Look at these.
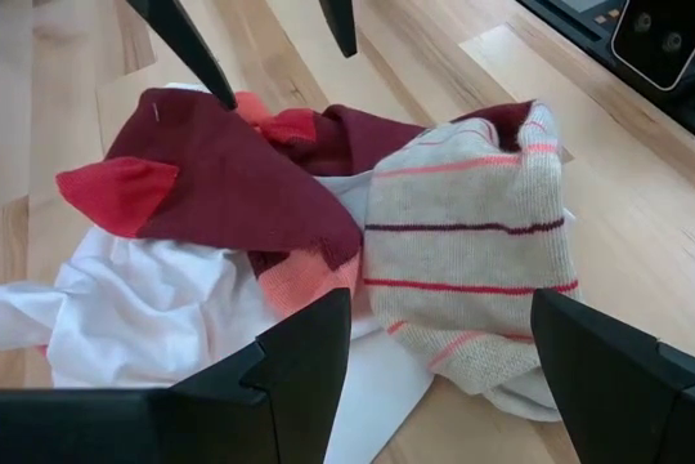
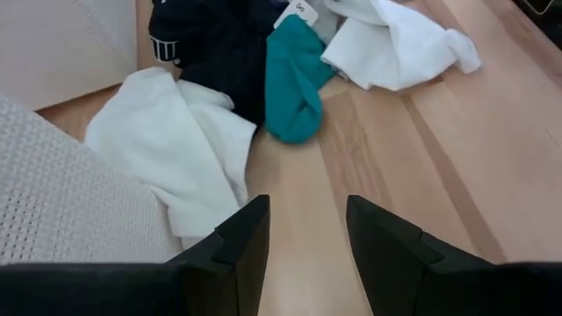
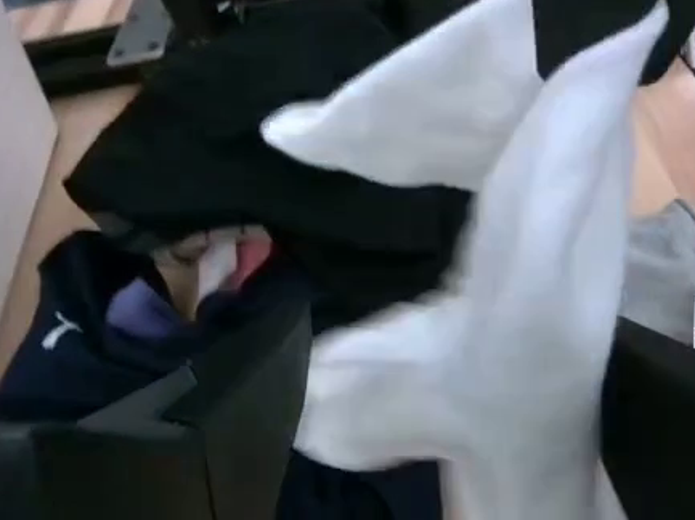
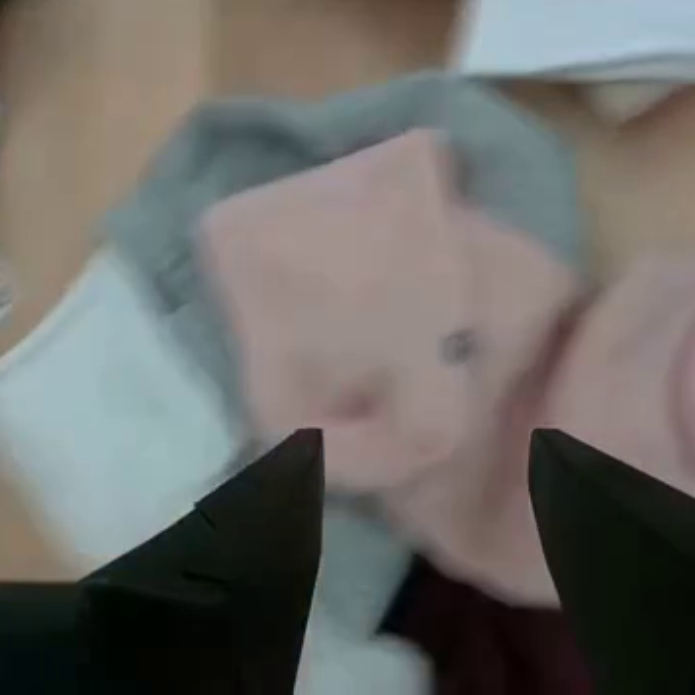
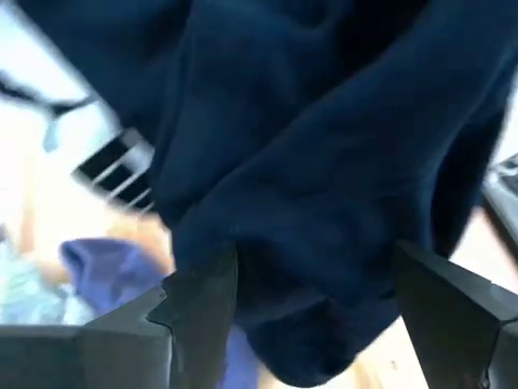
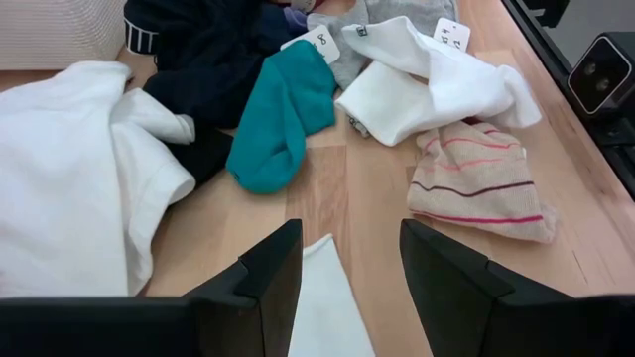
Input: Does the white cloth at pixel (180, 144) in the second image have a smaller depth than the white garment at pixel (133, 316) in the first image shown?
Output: No
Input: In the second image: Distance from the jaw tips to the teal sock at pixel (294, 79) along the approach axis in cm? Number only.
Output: 21.2
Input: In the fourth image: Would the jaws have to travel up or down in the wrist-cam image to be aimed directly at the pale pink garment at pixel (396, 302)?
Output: up
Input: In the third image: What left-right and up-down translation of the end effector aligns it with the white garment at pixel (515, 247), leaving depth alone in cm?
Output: 0.9 to the right, 2.6 up
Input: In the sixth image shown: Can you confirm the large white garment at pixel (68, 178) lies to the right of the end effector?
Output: No
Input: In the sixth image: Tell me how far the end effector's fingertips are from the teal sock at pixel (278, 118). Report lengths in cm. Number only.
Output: 17.1
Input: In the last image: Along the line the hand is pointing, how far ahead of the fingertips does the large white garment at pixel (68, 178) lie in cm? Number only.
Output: 9.2
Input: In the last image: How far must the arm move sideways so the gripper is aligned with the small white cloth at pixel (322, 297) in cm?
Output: 0.9 to the left
